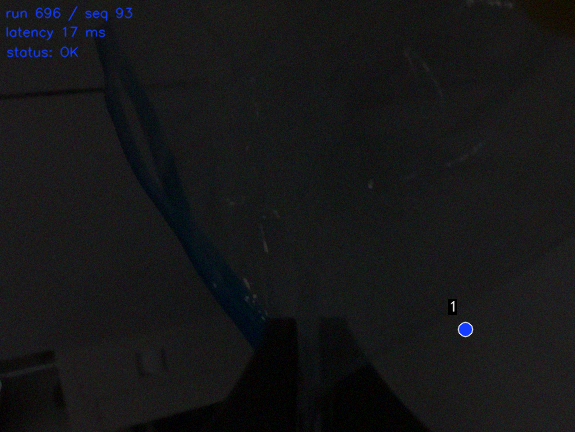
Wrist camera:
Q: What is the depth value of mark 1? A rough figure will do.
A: 29 cm
